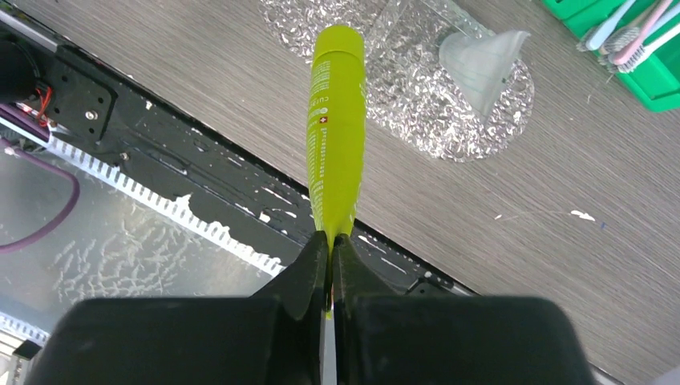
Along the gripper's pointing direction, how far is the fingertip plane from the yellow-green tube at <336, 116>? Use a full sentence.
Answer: Along where the gripper points, the separation between its tips and the yellow-green tube at <336, 116> is 4.7 cm.
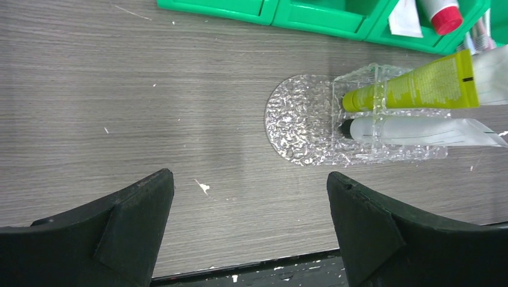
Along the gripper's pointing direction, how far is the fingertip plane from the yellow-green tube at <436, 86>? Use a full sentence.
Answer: Along where the gripper points, the separation between its tips and the yellow-green tube at <436, 86> is 9.9 cm.
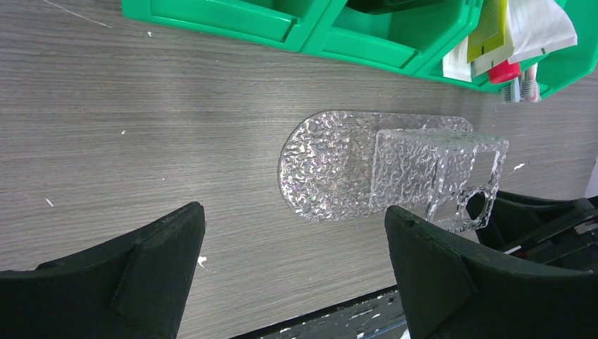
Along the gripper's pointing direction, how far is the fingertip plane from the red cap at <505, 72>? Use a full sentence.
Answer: Along where the gripper points, the separation between its tips and the red cap at <505, 72> is 18.2 cm.
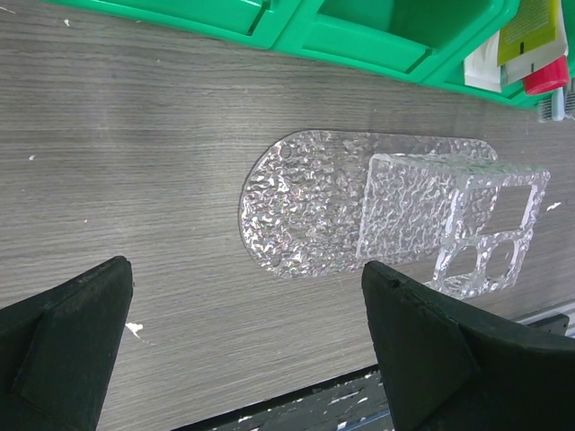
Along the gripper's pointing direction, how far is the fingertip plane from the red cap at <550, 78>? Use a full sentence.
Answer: Along where the gripper points, the separation between its tips and the red cap at <550, 78> is 17.4 cm.
